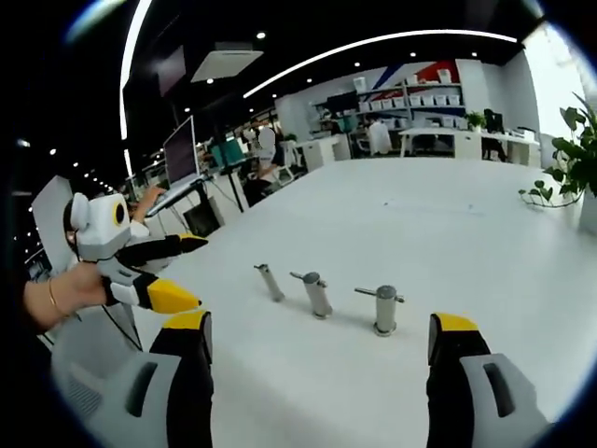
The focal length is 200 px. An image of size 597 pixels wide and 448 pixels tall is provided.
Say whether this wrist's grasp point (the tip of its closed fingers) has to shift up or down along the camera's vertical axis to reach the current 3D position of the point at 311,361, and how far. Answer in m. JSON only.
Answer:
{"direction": "down", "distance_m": 0.083}

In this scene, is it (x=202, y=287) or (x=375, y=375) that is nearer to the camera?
(x=375, y=375)

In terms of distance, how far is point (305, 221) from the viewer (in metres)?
0.492

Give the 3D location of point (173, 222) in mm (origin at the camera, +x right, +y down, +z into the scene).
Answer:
(-1318, -54, 1580)

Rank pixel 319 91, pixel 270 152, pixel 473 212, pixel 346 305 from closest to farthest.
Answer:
pixel 346 305 < pixel 473 212 < pixel 270 152 < pixel 319 91

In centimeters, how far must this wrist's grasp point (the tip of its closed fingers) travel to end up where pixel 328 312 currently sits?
11.5

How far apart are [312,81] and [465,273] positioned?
620.3 cm

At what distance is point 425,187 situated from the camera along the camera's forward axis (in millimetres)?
511

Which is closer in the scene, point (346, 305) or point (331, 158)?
point (346, 305)

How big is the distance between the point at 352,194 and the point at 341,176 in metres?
0.232

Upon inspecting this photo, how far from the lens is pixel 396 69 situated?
3.606 meters

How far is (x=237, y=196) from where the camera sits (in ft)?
6.199

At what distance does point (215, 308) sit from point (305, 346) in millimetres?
173

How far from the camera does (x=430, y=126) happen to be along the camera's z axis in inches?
145.22

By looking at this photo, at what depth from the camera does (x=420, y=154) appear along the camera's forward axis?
319.1 cm

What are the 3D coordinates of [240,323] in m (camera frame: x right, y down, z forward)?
(-0.101, 0.136, 0.247)

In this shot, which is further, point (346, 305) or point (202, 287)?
point (202, 287)

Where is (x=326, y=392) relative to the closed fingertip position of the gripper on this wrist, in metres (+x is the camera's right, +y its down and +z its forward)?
(0.011, 0.098, 0.017)

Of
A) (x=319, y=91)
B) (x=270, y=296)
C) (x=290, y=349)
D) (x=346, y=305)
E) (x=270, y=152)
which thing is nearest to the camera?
(x=290, y=349)

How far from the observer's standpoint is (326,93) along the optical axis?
15.798 feet

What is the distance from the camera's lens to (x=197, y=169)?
607mm

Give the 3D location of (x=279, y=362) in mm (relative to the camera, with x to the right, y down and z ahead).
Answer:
(-35, 152, 184)

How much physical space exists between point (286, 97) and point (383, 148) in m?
3.588

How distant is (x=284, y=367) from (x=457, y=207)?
0.463m

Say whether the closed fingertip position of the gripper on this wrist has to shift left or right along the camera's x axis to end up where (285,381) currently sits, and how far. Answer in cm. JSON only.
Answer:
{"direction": "left", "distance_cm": 3.0}

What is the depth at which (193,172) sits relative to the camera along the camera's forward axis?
2.043ft

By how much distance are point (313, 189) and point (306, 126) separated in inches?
224.83
